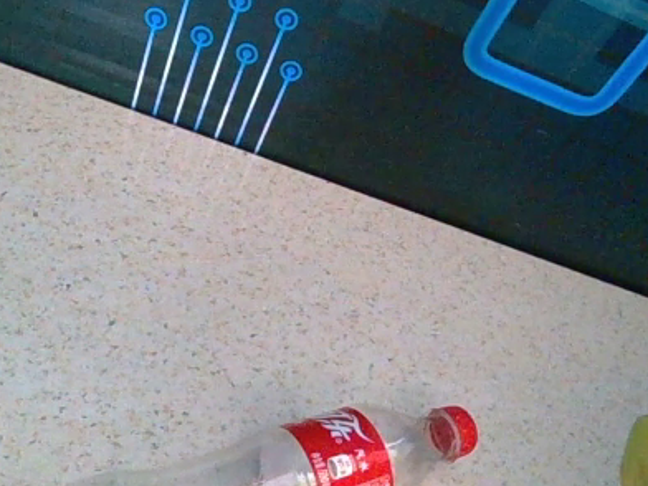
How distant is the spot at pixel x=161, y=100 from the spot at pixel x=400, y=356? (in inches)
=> 11.1
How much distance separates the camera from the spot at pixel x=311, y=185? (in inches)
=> 21.8
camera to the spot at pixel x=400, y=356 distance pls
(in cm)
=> 47.1
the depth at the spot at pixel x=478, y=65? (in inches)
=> 19.2
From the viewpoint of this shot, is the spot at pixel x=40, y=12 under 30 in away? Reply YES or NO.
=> YES
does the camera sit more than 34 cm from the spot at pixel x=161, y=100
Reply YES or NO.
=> YES
